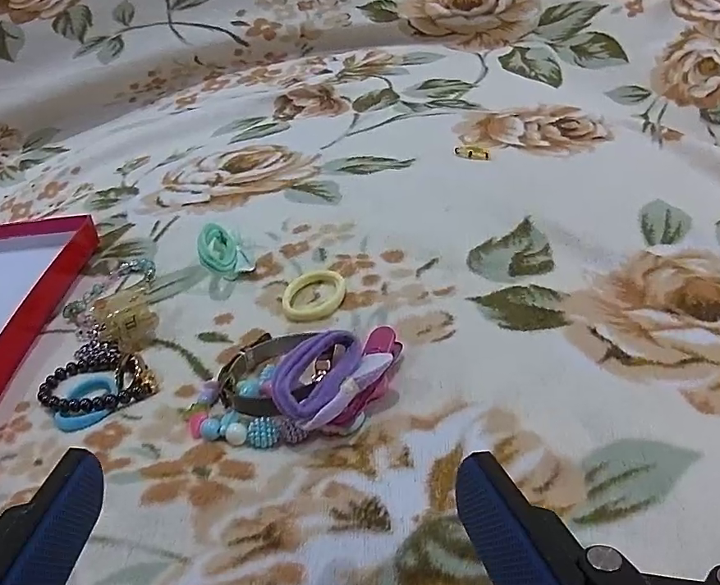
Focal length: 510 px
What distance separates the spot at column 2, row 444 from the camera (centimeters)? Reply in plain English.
The camera is 22.1 centimetres from the spot at column 2, row 444.
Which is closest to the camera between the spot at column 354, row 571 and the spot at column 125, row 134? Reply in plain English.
It's the spot at column 354, row 571.
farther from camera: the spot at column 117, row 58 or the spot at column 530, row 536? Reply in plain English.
the spot at column 117, row 58
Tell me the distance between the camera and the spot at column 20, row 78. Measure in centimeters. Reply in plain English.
The camera is 51.7 centimetres from the spot at column 20, row 78.
